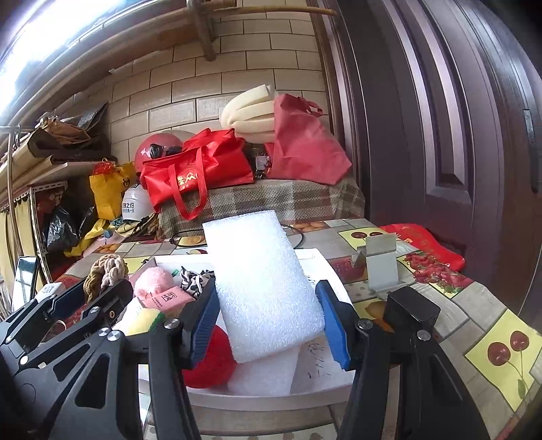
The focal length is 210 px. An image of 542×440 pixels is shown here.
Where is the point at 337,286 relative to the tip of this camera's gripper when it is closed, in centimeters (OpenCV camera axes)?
(8.1, 3.2, 10.5)

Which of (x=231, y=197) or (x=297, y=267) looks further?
(x=231, y=197)

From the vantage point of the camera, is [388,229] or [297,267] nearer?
[297,267]

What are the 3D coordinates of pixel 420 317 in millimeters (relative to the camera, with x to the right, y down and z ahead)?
(156, 90, 159)

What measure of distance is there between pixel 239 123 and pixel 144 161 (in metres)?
0.386

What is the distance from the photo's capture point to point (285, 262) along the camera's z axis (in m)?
0.116

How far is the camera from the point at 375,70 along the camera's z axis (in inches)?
21.51

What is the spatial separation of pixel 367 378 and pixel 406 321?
181 mm

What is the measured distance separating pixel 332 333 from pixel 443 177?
68.9 cm

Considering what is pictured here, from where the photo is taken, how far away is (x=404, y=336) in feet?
0.219

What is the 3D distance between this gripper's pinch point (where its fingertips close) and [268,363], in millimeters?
84

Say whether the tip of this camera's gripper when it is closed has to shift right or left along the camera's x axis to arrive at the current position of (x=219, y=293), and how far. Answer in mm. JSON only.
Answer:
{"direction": "left", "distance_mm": 28}

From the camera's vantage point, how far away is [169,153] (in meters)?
0.735

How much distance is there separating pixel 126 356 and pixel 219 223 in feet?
0.321

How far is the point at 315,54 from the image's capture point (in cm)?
83.5

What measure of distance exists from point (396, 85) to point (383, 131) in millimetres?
241

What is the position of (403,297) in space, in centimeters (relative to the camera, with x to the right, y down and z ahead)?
(15.7, 7.9, 19.7)

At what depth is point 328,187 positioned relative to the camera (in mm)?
644

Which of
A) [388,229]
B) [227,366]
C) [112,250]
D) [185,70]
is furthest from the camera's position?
[185,70]

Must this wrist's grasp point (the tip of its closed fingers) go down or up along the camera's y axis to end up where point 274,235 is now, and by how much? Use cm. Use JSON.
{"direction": "up", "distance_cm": 3.3}

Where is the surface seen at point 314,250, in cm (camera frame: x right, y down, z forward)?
(7.5, 3.4, 33.4)

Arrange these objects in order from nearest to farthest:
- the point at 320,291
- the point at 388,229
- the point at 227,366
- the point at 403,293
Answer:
the point at 320,291 < the point at 227,366 < the point at 403,293 < the point at 388,229

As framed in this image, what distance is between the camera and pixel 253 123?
69.6cm

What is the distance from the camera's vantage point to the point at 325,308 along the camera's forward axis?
0.320ft

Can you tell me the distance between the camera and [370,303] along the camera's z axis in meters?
0.250

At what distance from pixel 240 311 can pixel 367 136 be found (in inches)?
29.46

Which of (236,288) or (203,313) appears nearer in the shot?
(203,313)
